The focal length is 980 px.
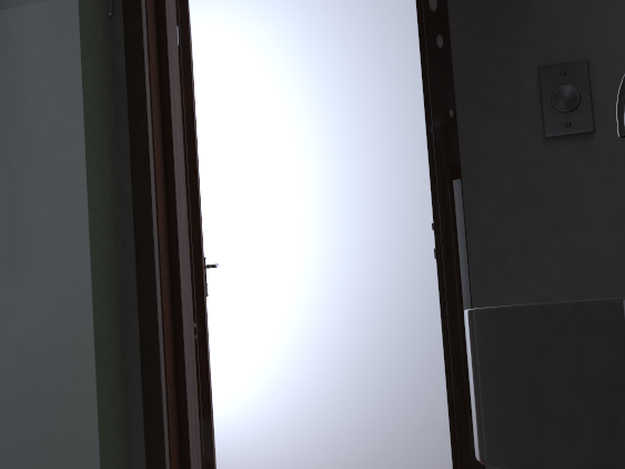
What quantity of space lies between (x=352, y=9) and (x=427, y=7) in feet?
5.89

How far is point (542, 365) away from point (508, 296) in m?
1.30

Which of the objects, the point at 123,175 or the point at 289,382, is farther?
the point at 289,382

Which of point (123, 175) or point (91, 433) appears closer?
point (91, 433)

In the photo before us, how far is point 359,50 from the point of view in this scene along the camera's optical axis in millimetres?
4074

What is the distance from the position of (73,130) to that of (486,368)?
163 centimetres

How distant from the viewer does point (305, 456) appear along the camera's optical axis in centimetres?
403

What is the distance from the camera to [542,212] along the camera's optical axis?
2.23 metres

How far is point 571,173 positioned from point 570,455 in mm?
1363

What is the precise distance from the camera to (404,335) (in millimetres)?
3930

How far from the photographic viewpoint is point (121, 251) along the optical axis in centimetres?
258

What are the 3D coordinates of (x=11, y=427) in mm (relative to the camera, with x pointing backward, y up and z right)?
(-2070, -409, -639)

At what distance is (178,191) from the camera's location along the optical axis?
8.64 feet

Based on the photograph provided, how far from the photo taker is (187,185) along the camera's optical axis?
270cm

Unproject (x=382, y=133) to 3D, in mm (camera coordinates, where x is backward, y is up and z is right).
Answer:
(-4016, 408, 283)

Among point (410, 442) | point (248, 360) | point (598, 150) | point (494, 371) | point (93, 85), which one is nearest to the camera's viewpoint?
point (494, 371)

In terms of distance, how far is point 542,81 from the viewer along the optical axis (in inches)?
87.9

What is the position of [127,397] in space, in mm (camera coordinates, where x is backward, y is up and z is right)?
(-2530, -421, -480)

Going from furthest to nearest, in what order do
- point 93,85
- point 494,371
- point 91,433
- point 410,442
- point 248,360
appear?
point 248,360
point 410,442
point 93,85
point 91,433
point 494,371

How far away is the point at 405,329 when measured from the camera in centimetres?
393

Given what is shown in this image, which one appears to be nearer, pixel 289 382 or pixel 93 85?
pixel 93 85

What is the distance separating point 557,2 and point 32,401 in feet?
4.84

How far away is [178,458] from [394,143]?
6.10ft
